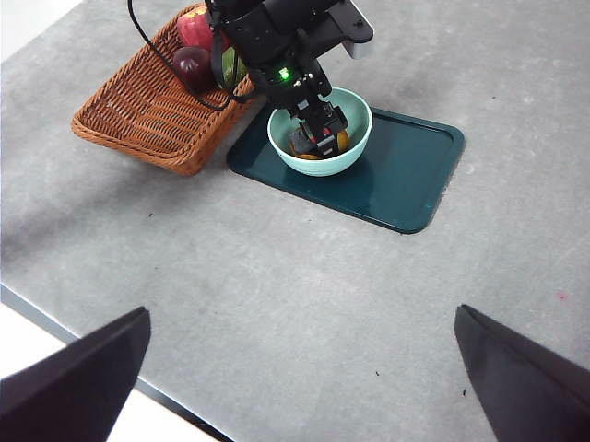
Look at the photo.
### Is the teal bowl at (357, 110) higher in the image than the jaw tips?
Yes.

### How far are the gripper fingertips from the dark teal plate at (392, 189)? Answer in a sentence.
Measured from the fingertips, the dark teal plate is 37.6 cm away.

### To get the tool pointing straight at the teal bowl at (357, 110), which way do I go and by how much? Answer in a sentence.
Aiming the tool tip at the teal bowl without moving forward requires 6.4 cm to the right and 1.5 cm up.

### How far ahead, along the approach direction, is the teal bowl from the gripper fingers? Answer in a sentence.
The axial distance from the jaws to the teal bowl is 39.7 cm.

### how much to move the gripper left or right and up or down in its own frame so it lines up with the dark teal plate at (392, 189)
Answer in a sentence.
To line the gripper up with the dark teal plate at (392, 189) in its own frame, it should move 10.3 cm to the right and 6.8 cm down.

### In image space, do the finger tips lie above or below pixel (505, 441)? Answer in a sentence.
The finger tips appear above pixel (505, 441) in the photo.

